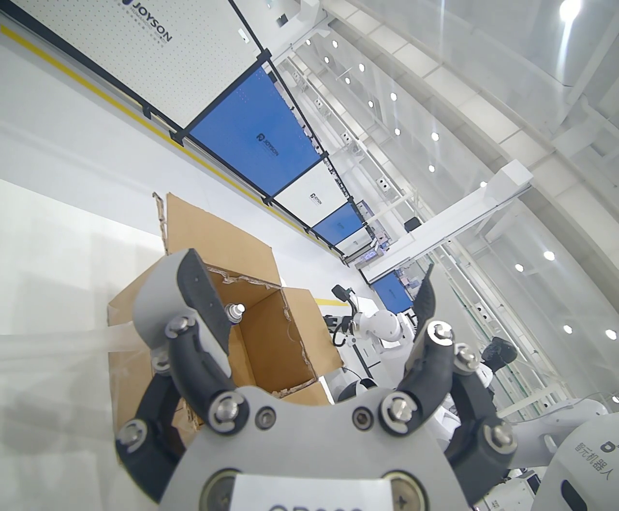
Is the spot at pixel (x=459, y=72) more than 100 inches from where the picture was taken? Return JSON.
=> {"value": true}
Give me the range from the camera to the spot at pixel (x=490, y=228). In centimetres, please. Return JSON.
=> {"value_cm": 792.7}
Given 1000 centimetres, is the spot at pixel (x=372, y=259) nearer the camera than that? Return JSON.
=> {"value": true}
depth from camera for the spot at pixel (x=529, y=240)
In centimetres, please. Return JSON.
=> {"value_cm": 675.1}
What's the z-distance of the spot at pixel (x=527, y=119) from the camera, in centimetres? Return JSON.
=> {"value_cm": 561.1}
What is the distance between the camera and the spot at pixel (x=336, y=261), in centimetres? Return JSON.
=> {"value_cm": 528.6}
